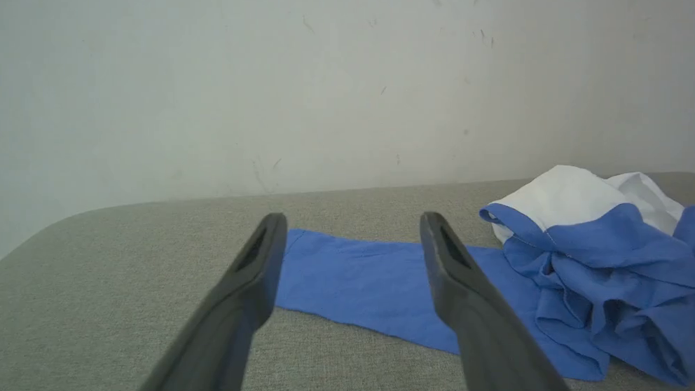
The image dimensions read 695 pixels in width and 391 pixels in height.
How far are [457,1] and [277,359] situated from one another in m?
0.541

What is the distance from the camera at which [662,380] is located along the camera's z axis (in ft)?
0.746

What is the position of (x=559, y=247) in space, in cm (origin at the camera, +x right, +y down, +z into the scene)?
(16.5, 4.1, 26.4)

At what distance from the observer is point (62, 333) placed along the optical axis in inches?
11.79

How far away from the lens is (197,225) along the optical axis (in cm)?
44.4

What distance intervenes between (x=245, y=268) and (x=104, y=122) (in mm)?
653

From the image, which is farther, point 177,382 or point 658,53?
point 658,53

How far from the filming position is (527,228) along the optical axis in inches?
11.42

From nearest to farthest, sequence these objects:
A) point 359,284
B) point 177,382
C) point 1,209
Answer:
point 177,382, point 359,284, point 1,209

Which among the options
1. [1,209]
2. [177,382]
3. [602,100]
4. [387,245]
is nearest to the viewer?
[177,382]

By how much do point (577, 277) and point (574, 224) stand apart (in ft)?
0.134

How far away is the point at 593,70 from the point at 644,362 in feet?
1.757

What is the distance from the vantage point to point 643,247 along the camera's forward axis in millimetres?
217

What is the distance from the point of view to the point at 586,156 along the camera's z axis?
2.137 ft

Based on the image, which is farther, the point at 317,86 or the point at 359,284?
the point at 317,86

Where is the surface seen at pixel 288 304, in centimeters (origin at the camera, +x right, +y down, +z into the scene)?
(-4.9, 9.2, 30.1)

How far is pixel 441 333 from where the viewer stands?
0.269 meters

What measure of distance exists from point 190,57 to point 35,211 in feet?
1.434

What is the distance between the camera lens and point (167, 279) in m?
0.348

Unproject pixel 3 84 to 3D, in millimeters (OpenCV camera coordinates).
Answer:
(-558, -180, 556)

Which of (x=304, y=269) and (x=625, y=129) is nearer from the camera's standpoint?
(x=304, y=269)

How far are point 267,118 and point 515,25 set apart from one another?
1.454ft

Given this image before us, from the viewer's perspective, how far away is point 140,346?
28.0cm
